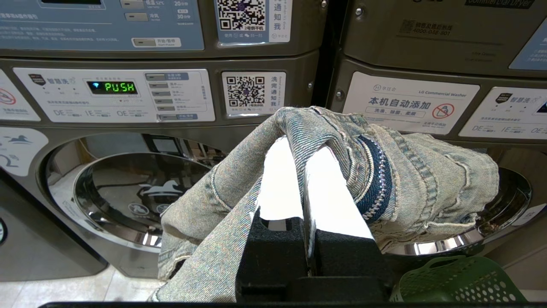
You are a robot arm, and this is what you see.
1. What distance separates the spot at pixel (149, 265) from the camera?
39.3 in
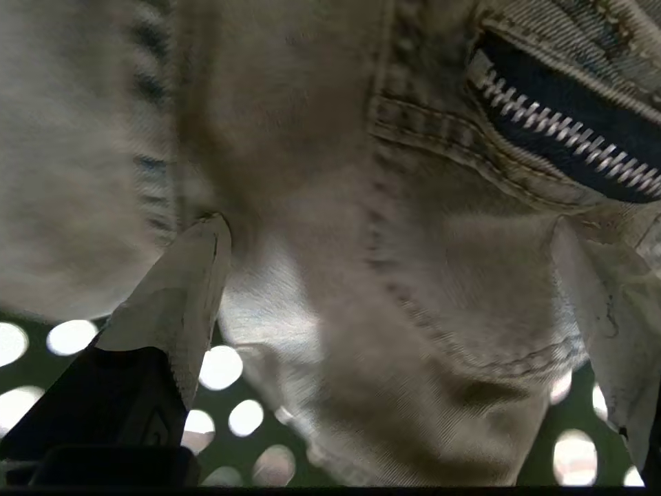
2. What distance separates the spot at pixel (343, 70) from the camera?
4.6 in
